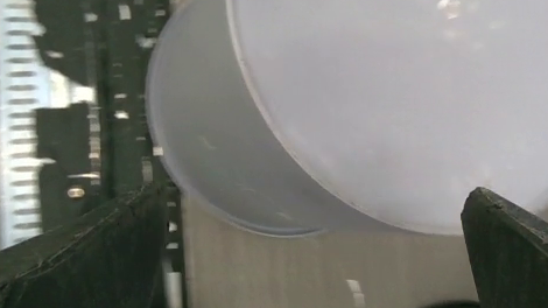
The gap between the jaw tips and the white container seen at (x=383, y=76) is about seven centimetres.
